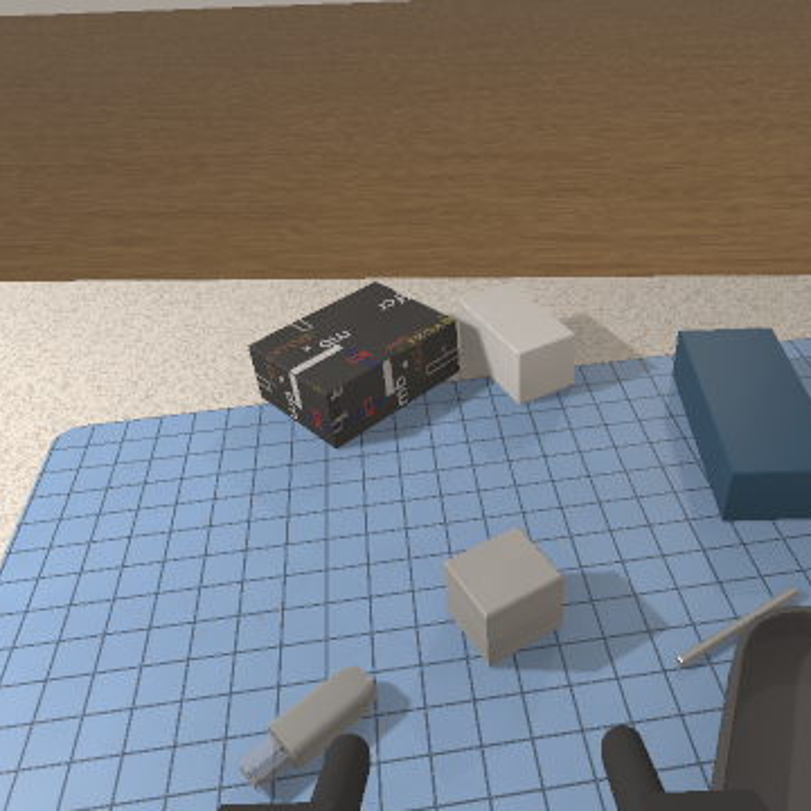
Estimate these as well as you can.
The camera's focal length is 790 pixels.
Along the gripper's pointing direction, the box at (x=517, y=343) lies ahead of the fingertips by 0.277 meters.
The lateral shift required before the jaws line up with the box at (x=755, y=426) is 0.133 meters right.
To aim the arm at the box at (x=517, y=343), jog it 0.022 meters right and 0.090 meters up.
